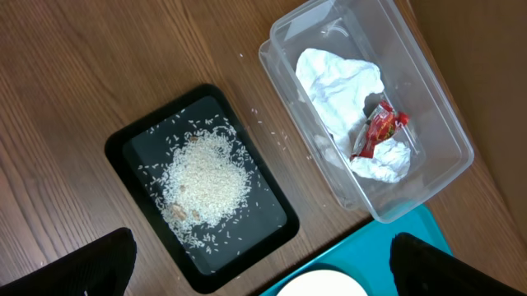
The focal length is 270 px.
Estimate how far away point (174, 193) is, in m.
0.416
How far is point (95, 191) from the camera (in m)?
0.398
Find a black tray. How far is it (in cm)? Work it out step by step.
Location: (266, 227)
Edges: (155, 111), (253, 263)
Apparent size = √((253 - 155)² + (263 - 111)²) = 181 px
Real size ≈ 28.8 cm
Depth = focal length · real size / apparent size = 270 · 28.8 / 181 = 43.0 cm
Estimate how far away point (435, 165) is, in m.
0.436
